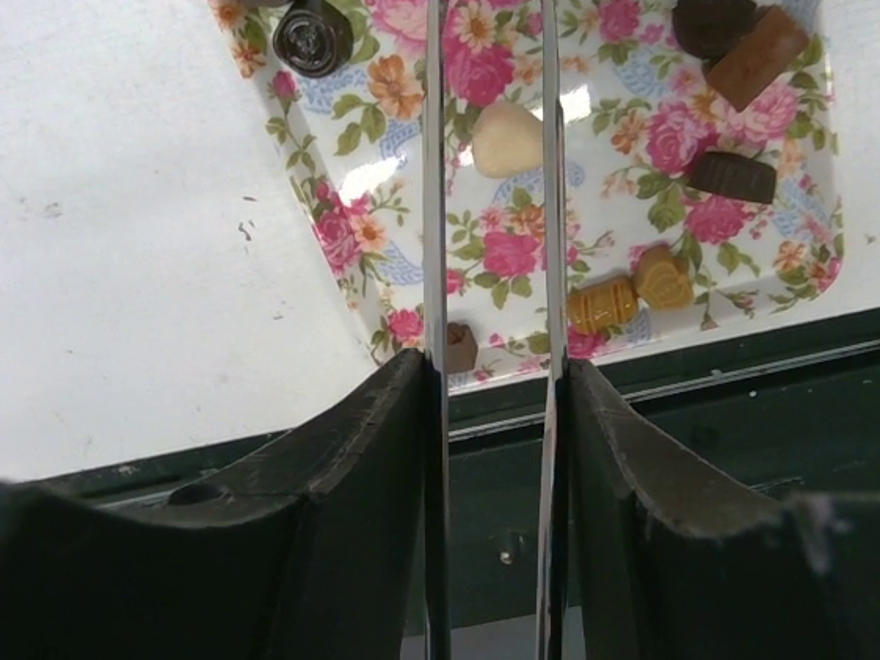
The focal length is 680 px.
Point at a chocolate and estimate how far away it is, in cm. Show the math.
Location: (314, 33)
Opposite edges: (287, 11), (341, 64)
Size in the image = sqrt((341 - 287)^2 + (64 - 11)^2) = 76 px
Real size ≈ 2.6 cm
Depth = focal length * real size / size in the image = 680 * 2.6 / 76 = 23.3 cm
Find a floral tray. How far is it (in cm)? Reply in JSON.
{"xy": [647, 115], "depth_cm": 27.5}
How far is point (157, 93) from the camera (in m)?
0.27
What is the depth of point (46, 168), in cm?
28.6
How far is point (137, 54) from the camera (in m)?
0.27
